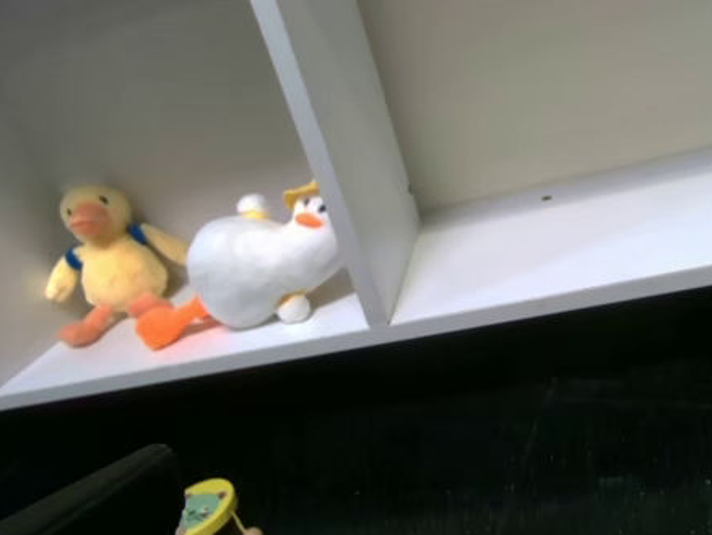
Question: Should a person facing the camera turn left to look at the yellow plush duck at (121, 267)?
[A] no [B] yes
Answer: [A]

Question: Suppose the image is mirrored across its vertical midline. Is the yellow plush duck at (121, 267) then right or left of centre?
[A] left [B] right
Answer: [B]

